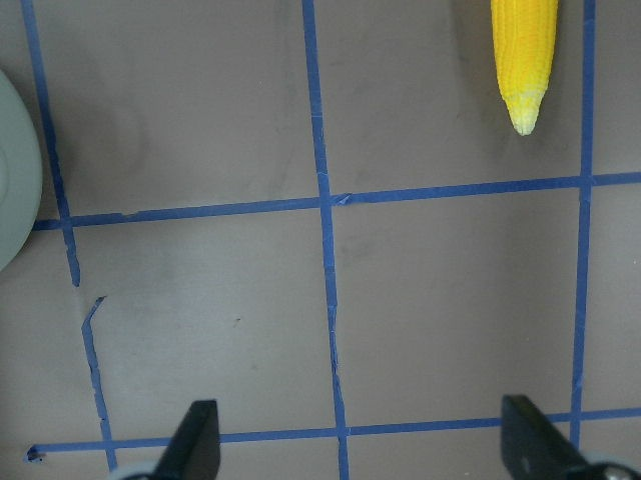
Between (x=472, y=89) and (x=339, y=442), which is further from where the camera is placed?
(x=339, y=442)

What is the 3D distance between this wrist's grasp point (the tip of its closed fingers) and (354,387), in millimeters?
323

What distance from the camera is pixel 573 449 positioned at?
113mm

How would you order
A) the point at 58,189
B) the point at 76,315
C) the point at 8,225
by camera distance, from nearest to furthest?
the point at 8,225
the point at 58,189
the point at 76,315

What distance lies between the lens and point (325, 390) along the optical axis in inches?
18.56

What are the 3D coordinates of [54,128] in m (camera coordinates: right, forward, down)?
(-0.243, 0.421, -0.103)

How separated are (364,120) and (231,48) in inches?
5.15

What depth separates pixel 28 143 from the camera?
0.398 metres

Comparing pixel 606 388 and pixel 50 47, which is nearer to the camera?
pixel 50 47

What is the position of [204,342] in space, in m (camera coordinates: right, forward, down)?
(-0.116, 0.463, 0.101)

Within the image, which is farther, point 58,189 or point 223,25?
point 58,189

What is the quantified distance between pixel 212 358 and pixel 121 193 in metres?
0.183

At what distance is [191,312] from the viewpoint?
45.7 centimetres

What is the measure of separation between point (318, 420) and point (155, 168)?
29.8 cm

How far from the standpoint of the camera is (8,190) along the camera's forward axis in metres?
0.383

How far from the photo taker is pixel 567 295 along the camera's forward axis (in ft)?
1.462

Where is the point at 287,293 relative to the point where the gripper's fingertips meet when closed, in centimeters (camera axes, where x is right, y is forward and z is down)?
(-4.5, 29.0, -0.8)

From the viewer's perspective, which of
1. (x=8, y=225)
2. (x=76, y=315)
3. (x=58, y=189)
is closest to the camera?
(x=8, y=225)

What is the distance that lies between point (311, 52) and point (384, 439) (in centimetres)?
38.6

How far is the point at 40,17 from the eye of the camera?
1.314 feet

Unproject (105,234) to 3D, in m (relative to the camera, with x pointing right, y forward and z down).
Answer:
(-0.205, 0.442, -0.007)

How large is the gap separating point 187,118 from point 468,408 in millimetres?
393

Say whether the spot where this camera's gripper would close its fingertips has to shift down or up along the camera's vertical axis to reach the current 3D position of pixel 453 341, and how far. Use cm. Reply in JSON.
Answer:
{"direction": "down", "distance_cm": 4.1}

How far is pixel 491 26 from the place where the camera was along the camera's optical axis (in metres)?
0.396

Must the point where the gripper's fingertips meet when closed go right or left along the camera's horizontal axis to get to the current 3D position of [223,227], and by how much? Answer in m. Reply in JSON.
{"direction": "left", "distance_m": 0.104}

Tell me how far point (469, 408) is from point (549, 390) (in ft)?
0.268

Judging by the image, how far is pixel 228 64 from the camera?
16.00 inches
